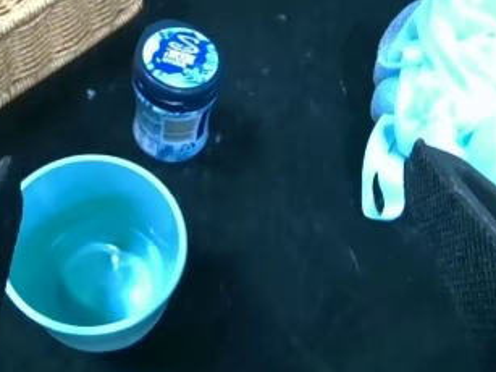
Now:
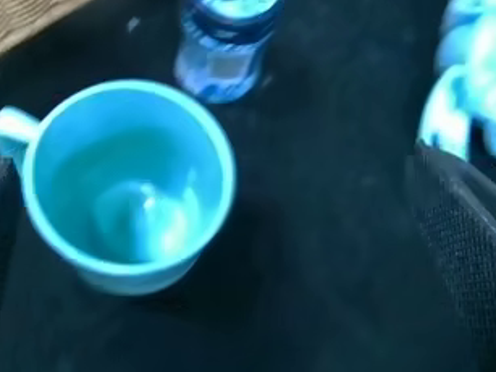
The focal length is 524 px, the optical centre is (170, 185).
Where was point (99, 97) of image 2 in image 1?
[61, 170]
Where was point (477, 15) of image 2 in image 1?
[398, 69]
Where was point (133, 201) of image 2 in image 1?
[99, 263]
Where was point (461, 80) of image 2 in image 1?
[391, 127]
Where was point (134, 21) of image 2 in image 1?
[91, 92]
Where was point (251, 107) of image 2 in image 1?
[204, 165]
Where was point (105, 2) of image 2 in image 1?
[63, 76]
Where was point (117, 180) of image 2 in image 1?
[82, 244]
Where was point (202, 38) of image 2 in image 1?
[153, 106]
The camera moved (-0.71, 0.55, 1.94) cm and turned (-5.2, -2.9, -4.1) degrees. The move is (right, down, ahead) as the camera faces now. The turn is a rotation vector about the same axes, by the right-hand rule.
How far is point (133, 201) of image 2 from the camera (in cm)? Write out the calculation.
In image 1: (99, 263)
Lens distortion: small
With the camera's turn undone = (99, 263) rotated by (5.2, 2.9, 4.1) degrees = (123, 210)
Disparity in x = 123 - 133 = -10 px
Pixels from centre = 123 - 170 = -47 px
Depth = (focal length · move right - pixels from centre · move ahead) / disparity = (524 · (-0.71) - (-47) · 1.94) / (-10) = (-372.04 - (-91.18)) / (-10) = -280.86 / (-10) = 28.1 cm
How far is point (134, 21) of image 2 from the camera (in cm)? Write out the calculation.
In image 1: (91, 92)
Lens distortion: small
With the camera's turn undone = (91, 92) rotated by (5.2, 2.9, 4.1) degrees = (125, 38)
Disparity in y = 38 - 21 = 17 px
Pixels from centre = 38 - 185 = -147 px
Depth = (focal length · move down - pixels from centre · move ahead) / disparity = (524 · 0.55 - (-147) · 1.94) / 17 = (288.2 - (-285.18)) / 17 = 573.38 / 17 = 33.7 cm
